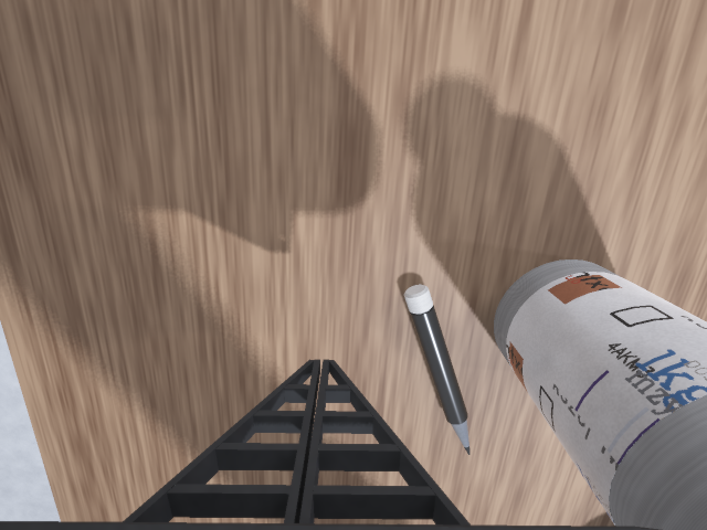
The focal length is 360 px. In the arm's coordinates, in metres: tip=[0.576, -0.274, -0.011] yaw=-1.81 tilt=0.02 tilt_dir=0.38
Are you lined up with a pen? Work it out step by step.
Pen: at (438, 359)
Where the gripper would land: (332, 303)
Offset right in the image ≈ 0.046 m
Offset up in the image ≈ -0.021 m
Image right, in the arm's axes = (cos(yaw), sin(yaw)) = (cos(-1.81), sin(-1.81)) = (-0.237, -0.972)
Image up, in the arm's axes = (-sin(yaw), cos(yaw)) = (0.972, -0.237)
Move = offset right × image right + offset up × image up = 0.046 × (-0.237, -0.972) + (-0.021) × (0.972, -0.237) = (-0.031, -0.040) m
Target = tip + move = (0.576, -0.274) + (-0.031, -0.040) = (0.545, -0.314) m
Distance to move = √((-0.031)² + (-0.040)²) = 0.051 m
Lined up (within 0.02 m)? 0.051 ≥ 0.02, so no
